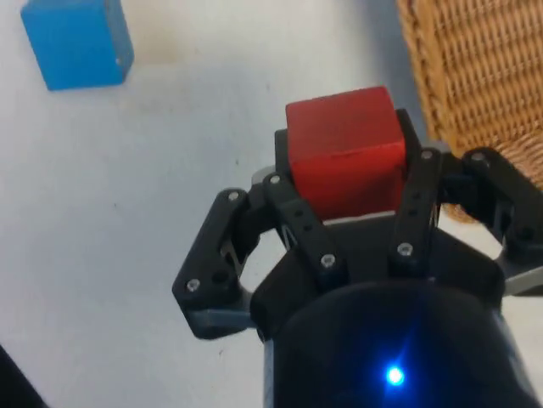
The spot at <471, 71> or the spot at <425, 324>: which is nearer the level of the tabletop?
spot at <471, 71>
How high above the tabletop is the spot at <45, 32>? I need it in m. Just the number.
0.049
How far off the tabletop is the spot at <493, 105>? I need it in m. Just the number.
0.015
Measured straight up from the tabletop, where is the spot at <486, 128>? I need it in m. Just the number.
0.016
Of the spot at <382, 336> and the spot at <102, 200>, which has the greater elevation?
spot at <382, 336>
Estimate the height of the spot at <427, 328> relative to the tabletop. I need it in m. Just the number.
0.294
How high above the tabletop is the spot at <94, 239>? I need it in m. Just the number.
0.000
